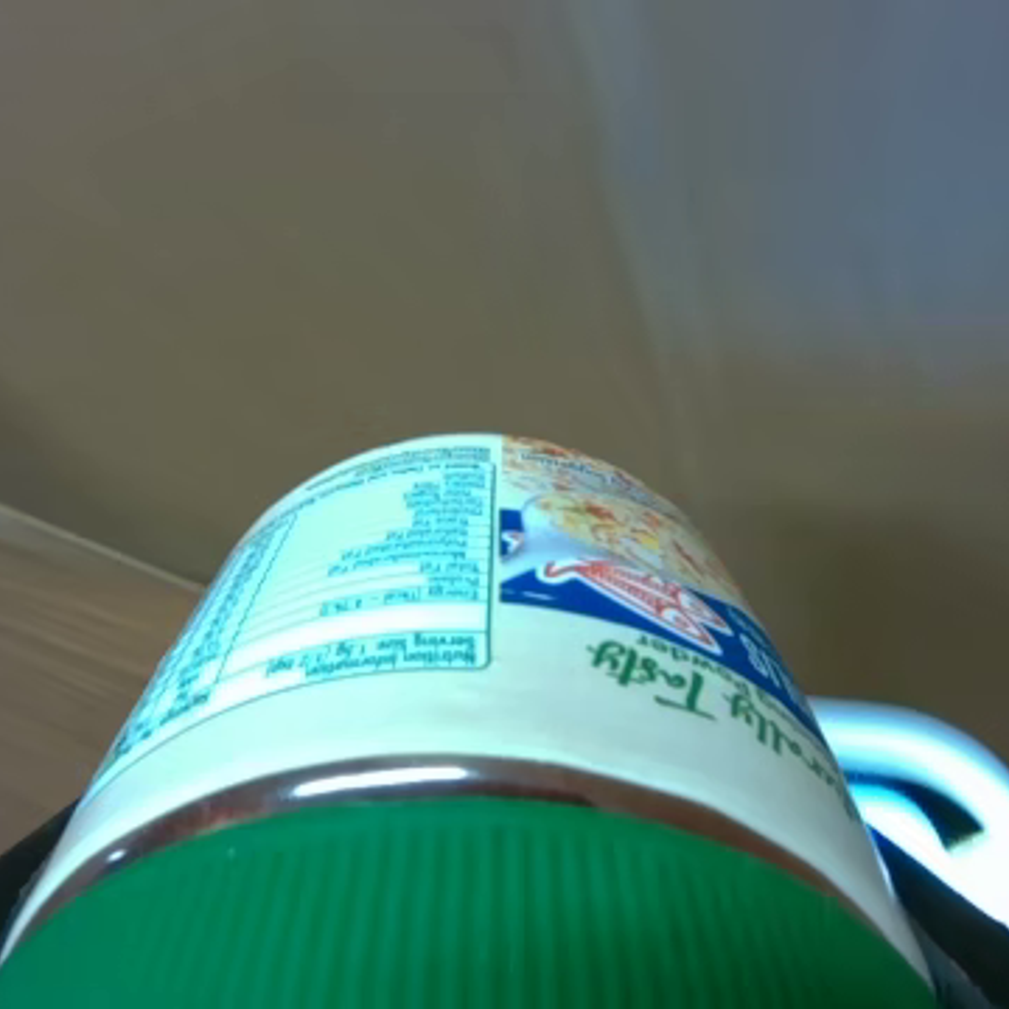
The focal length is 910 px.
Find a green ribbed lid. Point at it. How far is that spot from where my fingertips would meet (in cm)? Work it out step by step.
Where the fingertips would meet: pixel (469, 834), depth ≈ 9.5 cm
Green ribbed lid: pixel (433, 901), depth ≈ 5.0 cm
Ahead = object depth − fingertip depth = 5.0 − 9.5 = -4.5 cm
Right of the fingertips ≈ -0.2 cm
Down from the fingertips ≈ -1.3 cm
Distance = √(ahead² + right² + down²) = √((-4.5)² + (-0.2)² + (-1.3)²) = 4.7 cm
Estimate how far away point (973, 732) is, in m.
0.222
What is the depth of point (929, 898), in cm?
6.8
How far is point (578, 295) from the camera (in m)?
0.201
